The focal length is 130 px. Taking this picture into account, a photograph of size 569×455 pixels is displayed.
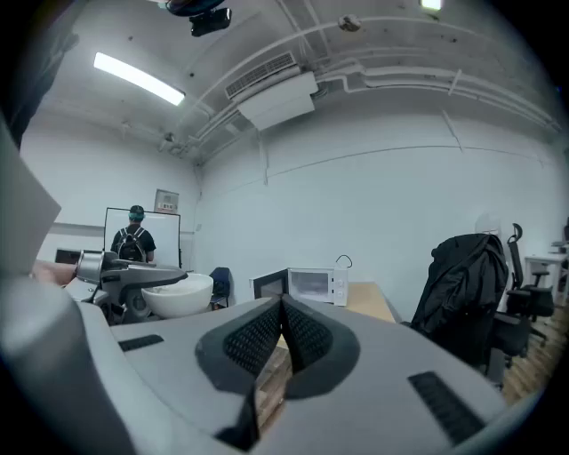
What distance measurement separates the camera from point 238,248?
74.21 inches

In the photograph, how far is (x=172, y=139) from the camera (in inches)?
58.13

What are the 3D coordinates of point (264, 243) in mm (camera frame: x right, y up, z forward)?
(-249, -211, 1696)

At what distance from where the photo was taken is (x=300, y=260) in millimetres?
1470

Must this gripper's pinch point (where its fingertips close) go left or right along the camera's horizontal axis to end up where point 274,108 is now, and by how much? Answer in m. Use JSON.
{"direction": "left", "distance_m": 0.113}

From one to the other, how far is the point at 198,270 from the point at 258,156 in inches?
92.87

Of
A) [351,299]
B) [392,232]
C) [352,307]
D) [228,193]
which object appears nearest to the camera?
[352,307]

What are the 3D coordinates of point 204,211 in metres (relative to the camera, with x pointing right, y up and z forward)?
(-1.514, 0.316, 2.347)

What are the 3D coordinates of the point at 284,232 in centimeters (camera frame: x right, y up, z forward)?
(0.1, -5.8, 158.9)

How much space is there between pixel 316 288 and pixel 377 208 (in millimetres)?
978

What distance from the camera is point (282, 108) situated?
1358mm

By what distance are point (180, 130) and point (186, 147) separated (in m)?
0.356

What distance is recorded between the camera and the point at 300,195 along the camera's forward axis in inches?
60.55

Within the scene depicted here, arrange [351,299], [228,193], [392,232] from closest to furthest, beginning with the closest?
[351,299] < [392,232] < [228,193]

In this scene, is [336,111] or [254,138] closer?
[336,111]

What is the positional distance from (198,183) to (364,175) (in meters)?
2.955

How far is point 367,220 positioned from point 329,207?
0.415 meters

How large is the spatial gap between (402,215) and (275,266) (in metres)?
1.492

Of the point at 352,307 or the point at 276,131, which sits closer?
the point at 352,307

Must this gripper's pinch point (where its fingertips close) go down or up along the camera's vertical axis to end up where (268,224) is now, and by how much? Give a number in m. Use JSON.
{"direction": "up", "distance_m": 0.093}

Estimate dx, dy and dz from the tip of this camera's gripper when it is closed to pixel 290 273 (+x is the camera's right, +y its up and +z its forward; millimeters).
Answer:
(52, -273, 818)

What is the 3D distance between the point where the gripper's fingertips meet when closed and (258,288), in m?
0.636

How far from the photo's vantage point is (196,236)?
2.396 metres

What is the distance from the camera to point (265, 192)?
1.763 meters

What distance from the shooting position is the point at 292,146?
1653 millimetres

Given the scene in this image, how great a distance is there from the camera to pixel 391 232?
108.9 centimetres
